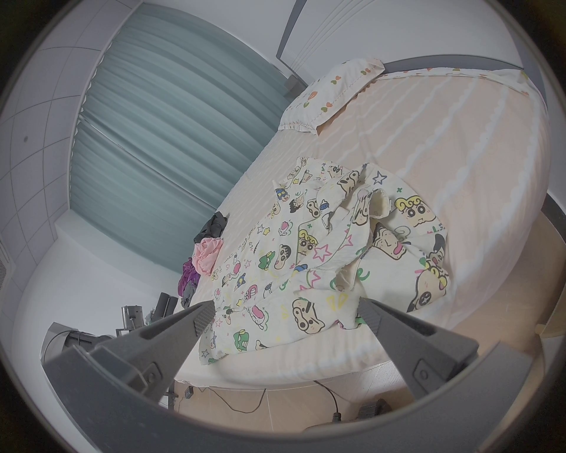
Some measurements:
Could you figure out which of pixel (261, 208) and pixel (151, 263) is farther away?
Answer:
pixel (151, 263)
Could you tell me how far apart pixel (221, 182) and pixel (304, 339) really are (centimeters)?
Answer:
179.4
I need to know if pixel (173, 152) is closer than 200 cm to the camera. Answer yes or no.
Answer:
yes
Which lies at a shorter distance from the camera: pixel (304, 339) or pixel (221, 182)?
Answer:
pixel (304, 339)
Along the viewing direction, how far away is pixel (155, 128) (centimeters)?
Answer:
115.3
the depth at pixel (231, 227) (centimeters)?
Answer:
72.2
